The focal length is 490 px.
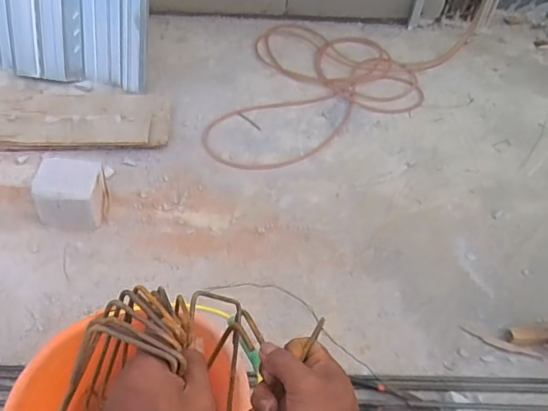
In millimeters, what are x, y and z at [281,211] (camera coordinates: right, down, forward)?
(20, 15, 1253)

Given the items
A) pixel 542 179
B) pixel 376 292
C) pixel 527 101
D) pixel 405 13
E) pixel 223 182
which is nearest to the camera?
pixel 376 292

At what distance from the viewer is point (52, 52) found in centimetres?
155.6

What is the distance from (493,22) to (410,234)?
1371mm

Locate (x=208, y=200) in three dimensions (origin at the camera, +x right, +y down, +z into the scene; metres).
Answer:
(-0.167, -0.013, 1.248)

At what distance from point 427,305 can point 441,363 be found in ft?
0.446

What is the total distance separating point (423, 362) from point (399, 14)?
157.8 cm

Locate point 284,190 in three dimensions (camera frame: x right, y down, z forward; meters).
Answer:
(0.029, -0.040, 1.313)

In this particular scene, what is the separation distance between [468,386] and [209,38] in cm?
146.6

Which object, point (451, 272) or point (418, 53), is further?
point (418, 53)

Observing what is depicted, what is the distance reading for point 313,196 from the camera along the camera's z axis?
1301 mm

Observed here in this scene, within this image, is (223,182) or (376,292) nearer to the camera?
(376,292)

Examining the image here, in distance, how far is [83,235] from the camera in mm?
1144

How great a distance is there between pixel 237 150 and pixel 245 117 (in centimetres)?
16.5

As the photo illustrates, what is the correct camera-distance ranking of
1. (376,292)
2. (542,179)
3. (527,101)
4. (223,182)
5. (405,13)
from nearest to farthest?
1. (376,292)
2. (223,182)
3. (542,179)
4. (527,101)
5. (405,13)

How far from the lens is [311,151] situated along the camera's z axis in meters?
1.419

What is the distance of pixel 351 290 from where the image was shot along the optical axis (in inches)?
42.75

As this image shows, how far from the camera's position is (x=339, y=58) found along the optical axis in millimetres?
1809

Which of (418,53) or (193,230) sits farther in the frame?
(418,53)

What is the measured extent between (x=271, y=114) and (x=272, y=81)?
0.577 ft

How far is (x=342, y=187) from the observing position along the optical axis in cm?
133.0

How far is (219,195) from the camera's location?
1.264 meters

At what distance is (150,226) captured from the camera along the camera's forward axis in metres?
1.180
